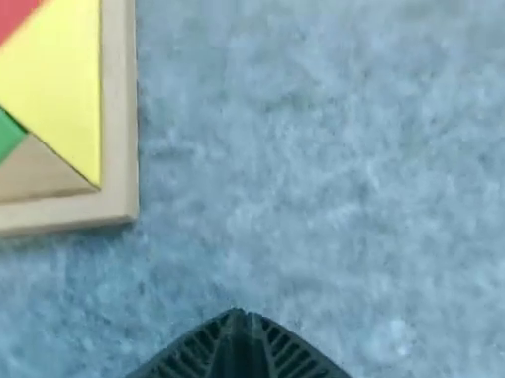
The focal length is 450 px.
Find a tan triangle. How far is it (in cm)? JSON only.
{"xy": [32, 173], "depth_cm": 15.2}
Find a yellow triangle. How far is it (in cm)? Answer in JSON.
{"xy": [41, 76], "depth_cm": 16.0}
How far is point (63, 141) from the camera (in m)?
0.153
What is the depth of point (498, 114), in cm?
14.9
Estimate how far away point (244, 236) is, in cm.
14.9
